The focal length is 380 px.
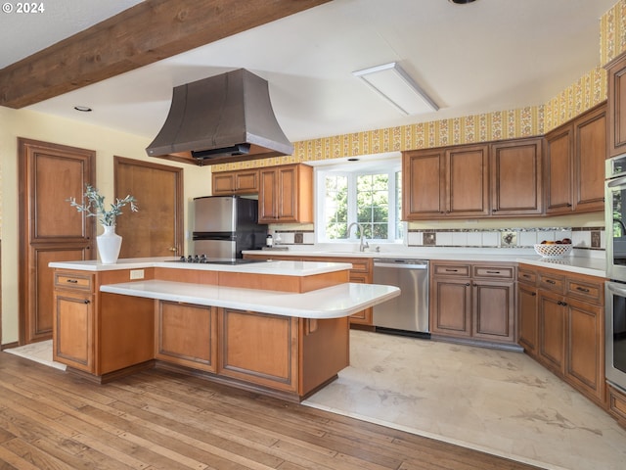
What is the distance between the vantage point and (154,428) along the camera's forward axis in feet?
7.05

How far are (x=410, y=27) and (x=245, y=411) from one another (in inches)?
103

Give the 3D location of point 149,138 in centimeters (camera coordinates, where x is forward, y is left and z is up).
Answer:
(514, 220, 129)

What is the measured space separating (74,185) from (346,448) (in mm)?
4006

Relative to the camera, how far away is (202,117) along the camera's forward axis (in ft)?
10.0

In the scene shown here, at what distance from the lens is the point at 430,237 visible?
4.63 m

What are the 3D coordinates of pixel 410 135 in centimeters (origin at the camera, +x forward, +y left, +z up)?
(454, -115, 118)

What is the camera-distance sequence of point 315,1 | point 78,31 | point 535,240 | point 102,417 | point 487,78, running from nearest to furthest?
1. point 315,1
2. point 102,417
3. point 78,31
4. point 487,78
5. point 535,240

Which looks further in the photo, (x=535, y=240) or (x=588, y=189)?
(x=535, y=240)

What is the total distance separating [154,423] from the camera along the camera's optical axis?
2205mm

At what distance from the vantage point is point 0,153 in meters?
3.70

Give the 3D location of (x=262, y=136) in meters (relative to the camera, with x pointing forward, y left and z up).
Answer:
(2.87, 0.38, 0.74)

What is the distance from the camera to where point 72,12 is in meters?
2.42

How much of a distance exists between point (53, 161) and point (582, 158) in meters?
5.05

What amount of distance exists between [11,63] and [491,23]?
376 centimetres

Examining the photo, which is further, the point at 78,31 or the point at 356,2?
the point at 78,31

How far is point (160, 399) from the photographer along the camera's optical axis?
252 centimetres

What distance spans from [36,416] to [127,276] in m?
1.07

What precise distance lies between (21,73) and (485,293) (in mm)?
4629

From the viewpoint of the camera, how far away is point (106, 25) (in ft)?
8.54

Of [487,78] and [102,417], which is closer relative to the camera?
[102,417]

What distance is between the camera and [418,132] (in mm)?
4500

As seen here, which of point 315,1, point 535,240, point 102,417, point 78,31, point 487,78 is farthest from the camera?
point 535,240
